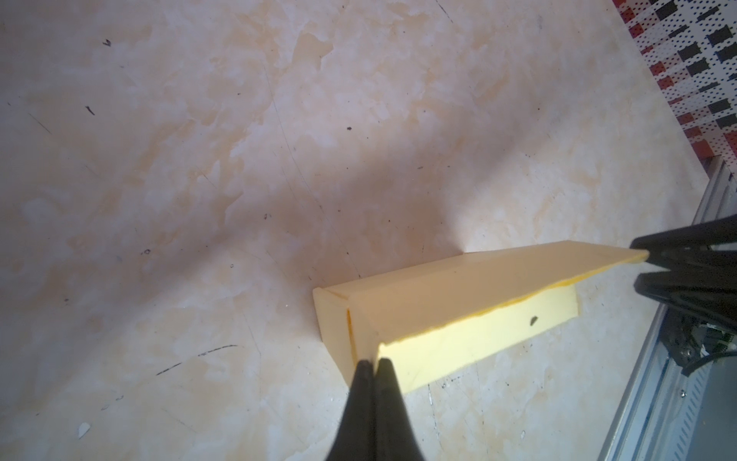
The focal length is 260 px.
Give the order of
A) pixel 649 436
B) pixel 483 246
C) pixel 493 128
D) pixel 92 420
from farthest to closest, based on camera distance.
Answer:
pixel 649 436 → pixel 493 128 → pixel 483 246 → pixel 92 420

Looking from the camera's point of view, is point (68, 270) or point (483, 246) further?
point (483, 246)

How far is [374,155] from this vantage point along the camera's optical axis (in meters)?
0.242

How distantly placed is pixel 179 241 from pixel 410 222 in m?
0.183

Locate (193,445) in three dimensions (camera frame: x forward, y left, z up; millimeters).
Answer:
(170, 118, -133)

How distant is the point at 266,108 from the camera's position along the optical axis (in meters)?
0.213

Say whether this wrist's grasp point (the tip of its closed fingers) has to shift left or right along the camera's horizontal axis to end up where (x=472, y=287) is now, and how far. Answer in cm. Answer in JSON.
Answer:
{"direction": "right", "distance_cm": 4.8}

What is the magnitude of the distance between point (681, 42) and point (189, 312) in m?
0.796

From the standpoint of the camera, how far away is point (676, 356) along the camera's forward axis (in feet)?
1.180

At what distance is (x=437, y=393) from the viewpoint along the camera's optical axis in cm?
23.4

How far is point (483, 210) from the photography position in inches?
10.96

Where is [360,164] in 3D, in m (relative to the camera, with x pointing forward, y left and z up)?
(0.235, 0.012, 0.053)

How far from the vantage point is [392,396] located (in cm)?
7.5

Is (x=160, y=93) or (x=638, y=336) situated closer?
(x=160, y=93)

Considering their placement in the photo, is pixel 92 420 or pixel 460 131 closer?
pixel 92 420

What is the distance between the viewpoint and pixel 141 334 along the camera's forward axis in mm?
168

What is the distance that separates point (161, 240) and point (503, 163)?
0.327 metres

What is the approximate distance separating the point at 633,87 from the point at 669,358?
0.386m

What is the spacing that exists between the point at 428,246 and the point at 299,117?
15.9cm

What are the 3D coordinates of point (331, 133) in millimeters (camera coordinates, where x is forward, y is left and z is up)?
(230, 38, 77)

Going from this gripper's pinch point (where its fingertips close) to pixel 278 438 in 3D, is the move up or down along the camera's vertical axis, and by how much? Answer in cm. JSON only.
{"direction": "down", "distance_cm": 9.1}

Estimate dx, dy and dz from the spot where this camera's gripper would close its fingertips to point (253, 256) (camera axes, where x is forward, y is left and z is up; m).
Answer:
(0.102, 0.090, 0.030)

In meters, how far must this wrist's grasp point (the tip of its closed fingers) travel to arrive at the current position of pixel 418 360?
0.031

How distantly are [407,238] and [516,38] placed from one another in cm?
29.3

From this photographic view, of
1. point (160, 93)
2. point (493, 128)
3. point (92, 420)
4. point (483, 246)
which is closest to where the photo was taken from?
point (92, 420)

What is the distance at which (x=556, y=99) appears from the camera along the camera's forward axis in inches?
13.61

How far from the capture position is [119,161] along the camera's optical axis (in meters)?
0.175
